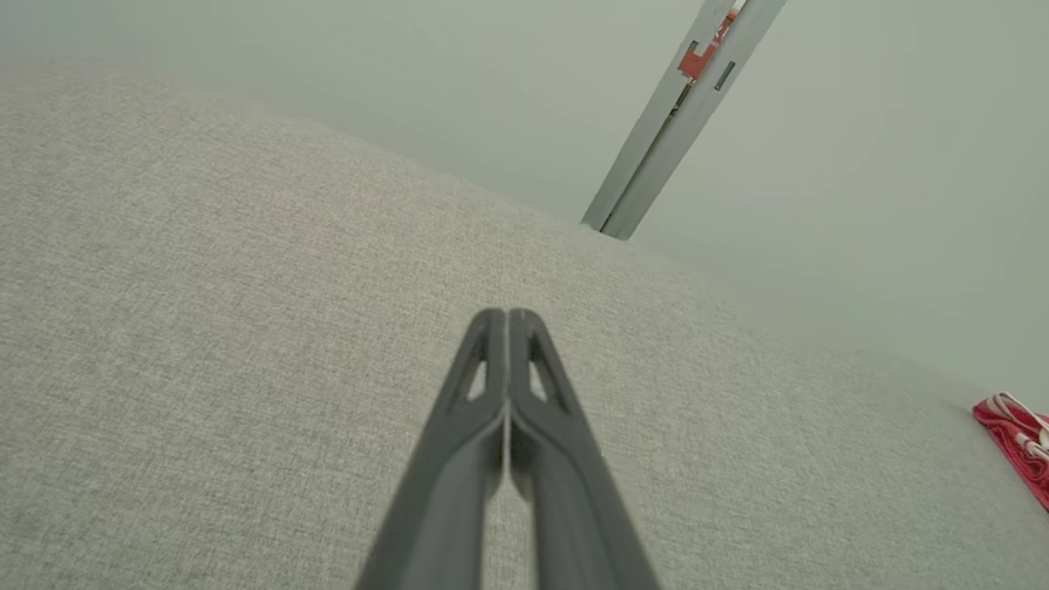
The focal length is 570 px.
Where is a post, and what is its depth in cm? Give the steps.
Location: (701, 81)
Endpoints: (684, 39), (743, 74)
Size in pixels = √((743 - 684)² + (74 - 39)²) = 69 px
True size ≈ 8.5 cm
Depth = focal length × true size / size in pixels = 570 × 8.5 / 69 = 70.2 cm
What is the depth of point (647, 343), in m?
0.347
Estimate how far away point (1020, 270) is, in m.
0.809
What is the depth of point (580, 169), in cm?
75.4
